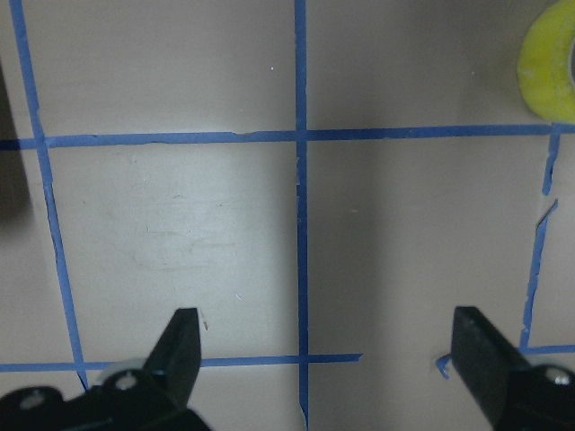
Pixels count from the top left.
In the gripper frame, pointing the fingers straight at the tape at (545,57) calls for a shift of 184mm right and 124mm up.
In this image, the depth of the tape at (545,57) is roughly 335mm.
